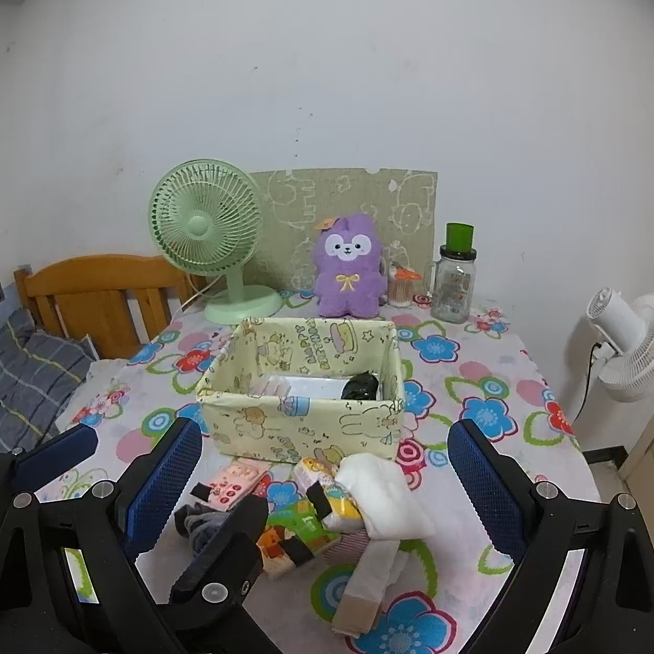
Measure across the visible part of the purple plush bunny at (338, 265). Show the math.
Physical size ~ 12.6 cm
Opposite edges: (316, 267), (379, 264)
Size in pixels = sqrt((379 - 316)**2 + (267 - 264)**2) = 63 px
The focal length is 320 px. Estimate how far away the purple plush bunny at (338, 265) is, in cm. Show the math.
Depth = focal length * physical size / size in pixels = 320 * 12.6 / 63 = 64.0 cm
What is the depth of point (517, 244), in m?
0.641
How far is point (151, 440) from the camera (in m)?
0.356
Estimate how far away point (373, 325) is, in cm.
40.0
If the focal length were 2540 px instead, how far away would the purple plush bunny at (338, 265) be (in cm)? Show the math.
Depth = focal length * physical size / size in pixels = 2540 * 12.6 / 63 = 508.0 cm
